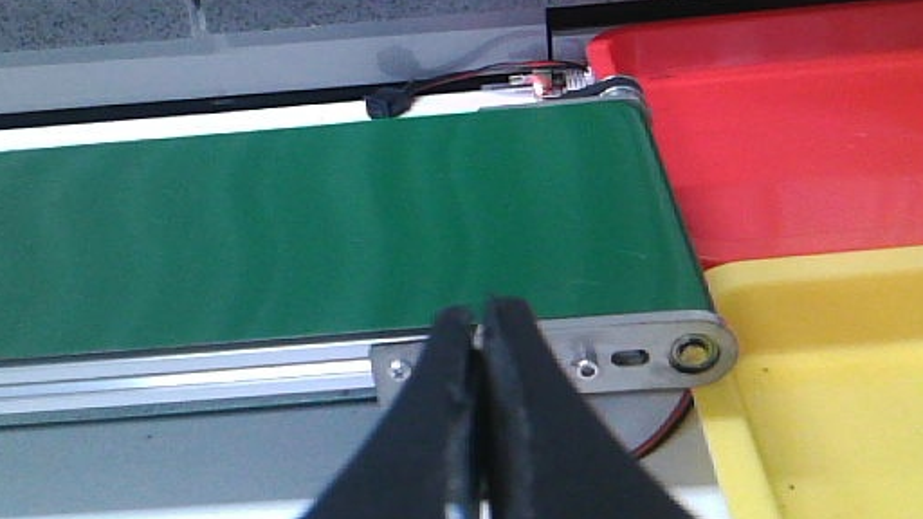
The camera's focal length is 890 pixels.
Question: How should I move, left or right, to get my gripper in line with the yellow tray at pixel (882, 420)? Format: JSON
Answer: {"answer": "right"}

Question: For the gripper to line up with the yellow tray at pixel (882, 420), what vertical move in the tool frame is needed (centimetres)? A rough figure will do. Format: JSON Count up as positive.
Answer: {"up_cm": -14}

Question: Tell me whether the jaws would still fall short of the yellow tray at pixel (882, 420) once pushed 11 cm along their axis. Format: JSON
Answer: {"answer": true}

